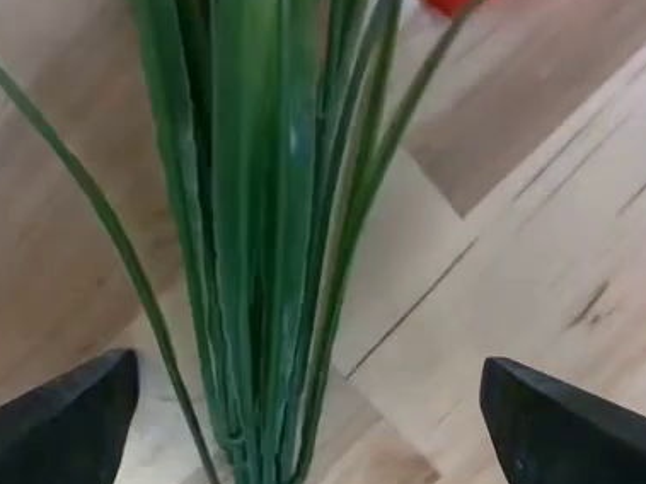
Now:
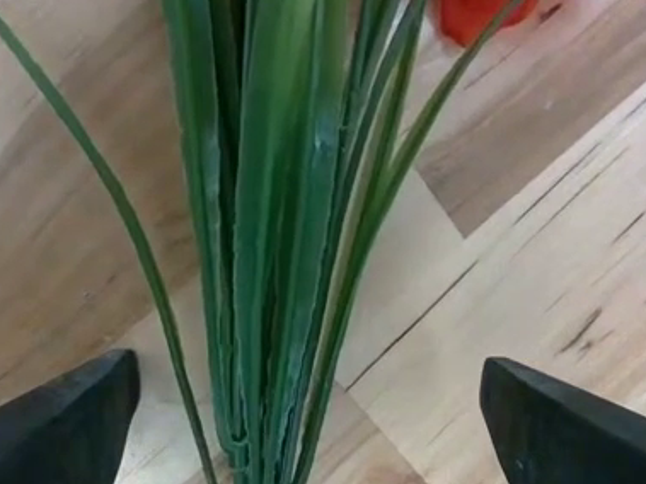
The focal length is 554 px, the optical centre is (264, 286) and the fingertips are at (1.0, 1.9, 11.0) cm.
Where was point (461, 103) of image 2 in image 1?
[452, 76]
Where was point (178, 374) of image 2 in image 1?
[171, 373]
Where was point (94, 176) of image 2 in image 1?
[71, 180]
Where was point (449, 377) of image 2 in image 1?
[452, 359]
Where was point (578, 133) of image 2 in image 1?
[577, 102]
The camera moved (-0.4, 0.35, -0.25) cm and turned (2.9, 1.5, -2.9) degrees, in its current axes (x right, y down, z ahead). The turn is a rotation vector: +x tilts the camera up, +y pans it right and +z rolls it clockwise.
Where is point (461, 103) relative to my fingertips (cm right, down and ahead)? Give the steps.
In image 1: (452, 76)
Lens distortion: small
Corrected for the turn = (452, 76) rotated by (-2.9, -1.5, 2.9) degrees = (442, 118)
Parallax in x = 442 - 461 = -19 px
Pixels from centre = 442 - 264 = 178 px
Depth = (focal length · move right - pixels from centre · move ahead) / parallax = (554 · (-0.4) - 178 · (-0.25)) / (-19) = (-221.6 - (-44.5)) / (-19) = -177.1 / (-19) = 9.3 cm
Right of the camera = (x - centre x) · depth / focal length = (461 - 264) · 9.3 / 554 = 3.3 cm
Down from the camera = (y - centre y) · depth / focal length = (103 - 286) · 9.3 / 554 = -3.1 cm
Offset = (right, down, depth) - fingertips = (3.3, -3.1, 9.3) - (1.0, 1.9, 11.0) = (2.3, -5.0, -1.7) cm
Between the fingers? no
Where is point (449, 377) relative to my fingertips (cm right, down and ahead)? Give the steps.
In image 1: (452, 359)
Lens distortion: small
Corrected for the turn = (452, 359) rotated by (-2.9, -1.5, 2.9) degrees = (433, 396)
Parallax in y = 396 - 377 = 19 px
Pixels from centre = 396 - 286 = 110 px
Depth = (focal length · move down - pixels from centre · move ahead) / parallax = (554 · 0.35 - 110 · (-0.25)) / 19 = (193.9 - (-27.5)) / 19 = 221.4 / 19 = 11.7 cm
Right of the camera = (x - centre x) · depth / focal length = (449 - 264) · 11.7 / 554 = 3.9 cm
Down from the camera = (y - centre y) · depth / focal length = (377 - 286) · 11.7 / 554 = 1.9 cm
Offset = (right, down, depth) - fingertips = (3.9, 1.9, 11.7) - (1.0, 1.9, 11.0) = (2.9, 0.0, 0.7) cm
Between the fingers? maybe
